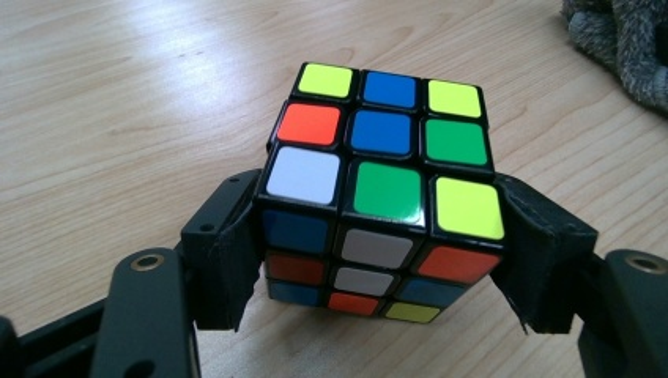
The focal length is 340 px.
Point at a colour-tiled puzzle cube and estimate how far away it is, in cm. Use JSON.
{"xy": [382, 192], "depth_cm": 7.4}
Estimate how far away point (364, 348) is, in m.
0.109
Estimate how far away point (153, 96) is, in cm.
17.6
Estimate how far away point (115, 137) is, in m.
0.158
